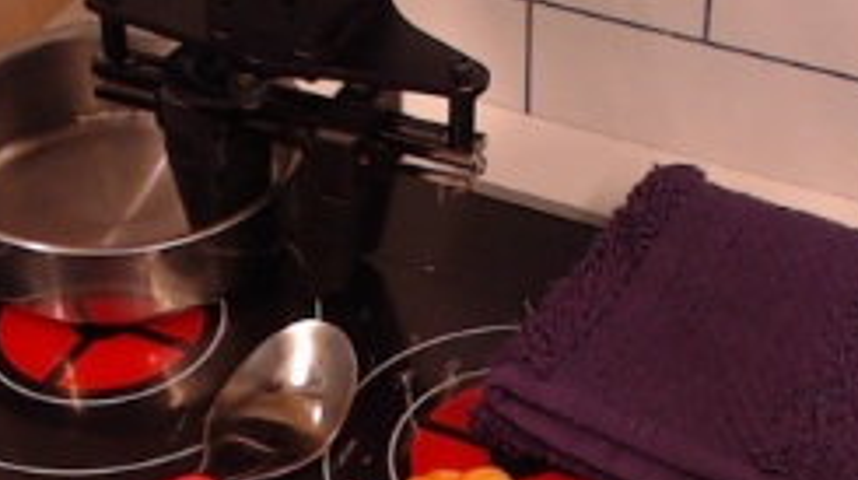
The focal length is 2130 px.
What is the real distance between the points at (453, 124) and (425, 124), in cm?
1.2
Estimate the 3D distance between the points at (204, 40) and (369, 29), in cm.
3.9
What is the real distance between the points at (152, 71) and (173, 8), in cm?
1.9
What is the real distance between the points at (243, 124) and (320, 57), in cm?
3.5
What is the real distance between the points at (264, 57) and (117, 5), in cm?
4.4
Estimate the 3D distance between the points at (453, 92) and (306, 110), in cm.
4.2
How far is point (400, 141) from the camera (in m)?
0.50
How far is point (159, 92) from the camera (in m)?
0.52
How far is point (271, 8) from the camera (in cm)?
48.7
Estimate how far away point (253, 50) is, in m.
0.50
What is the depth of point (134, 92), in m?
0.53
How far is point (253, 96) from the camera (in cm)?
51.5
